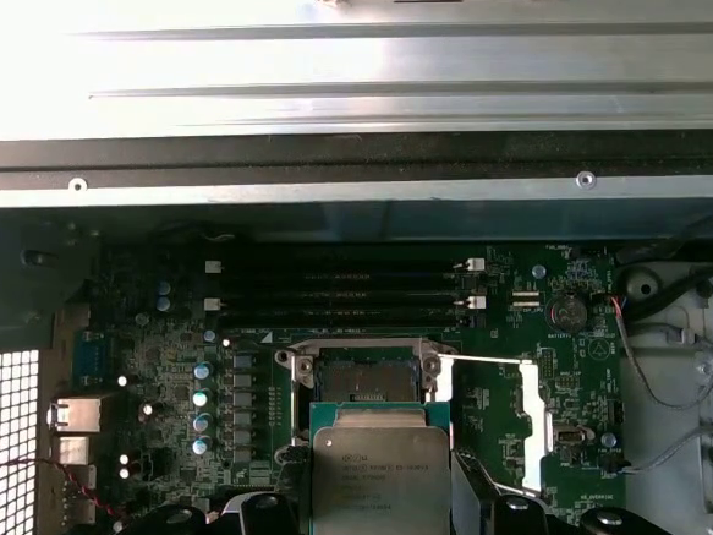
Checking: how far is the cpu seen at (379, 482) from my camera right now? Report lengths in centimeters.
The camera is 14.5 centimeters from the cpu seen at (379, 482).
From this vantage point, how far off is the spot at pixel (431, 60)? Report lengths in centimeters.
Looks like 30.4 centimeters.
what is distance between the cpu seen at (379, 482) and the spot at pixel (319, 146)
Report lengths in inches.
Estimated: 3.9 inches.
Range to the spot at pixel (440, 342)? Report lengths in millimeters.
274 millimeters.
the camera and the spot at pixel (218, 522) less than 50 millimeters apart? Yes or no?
No.
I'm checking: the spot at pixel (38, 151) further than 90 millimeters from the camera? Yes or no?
Yes.
